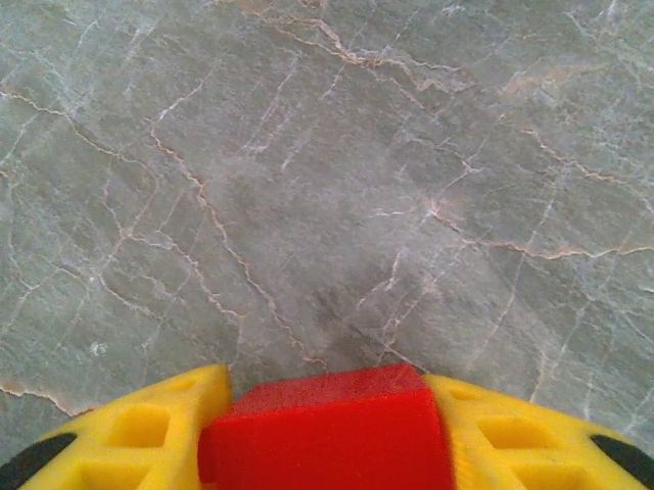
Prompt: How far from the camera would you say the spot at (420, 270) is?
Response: 0.101 metres.

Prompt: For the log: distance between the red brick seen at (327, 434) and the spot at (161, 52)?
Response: 0.114 metres.

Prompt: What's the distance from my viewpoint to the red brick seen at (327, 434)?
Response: 0.067 metres.

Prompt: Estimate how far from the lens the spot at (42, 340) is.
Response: 0.106 metres.

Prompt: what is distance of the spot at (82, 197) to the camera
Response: 0.112 metres.

